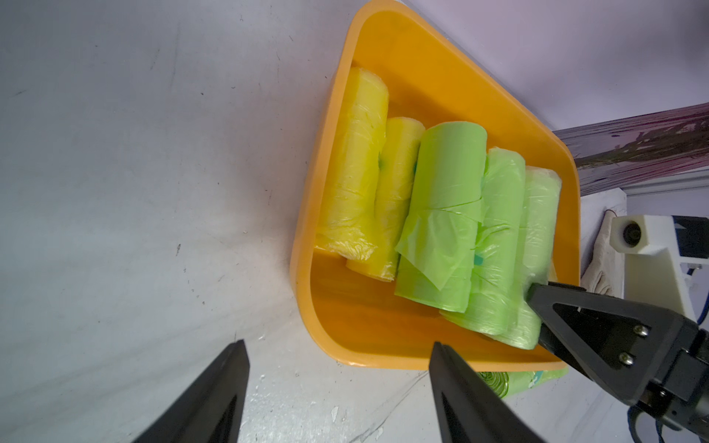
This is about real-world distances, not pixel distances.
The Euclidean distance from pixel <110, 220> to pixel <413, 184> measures 20.9 centimetres.
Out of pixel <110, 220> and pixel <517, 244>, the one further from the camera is pixel <517, 244>.
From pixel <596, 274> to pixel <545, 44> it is 38.8 centimetres.
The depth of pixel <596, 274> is 45.7 centimetres.
